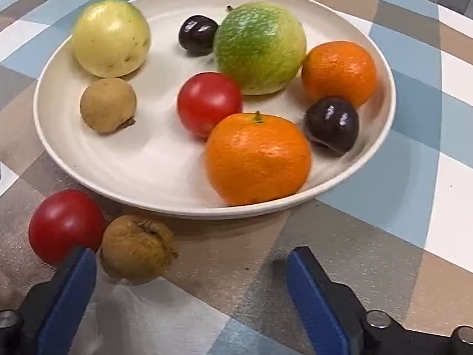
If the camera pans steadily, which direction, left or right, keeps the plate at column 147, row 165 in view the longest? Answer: left
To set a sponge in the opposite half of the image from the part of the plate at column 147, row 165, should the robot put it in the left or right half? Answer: right
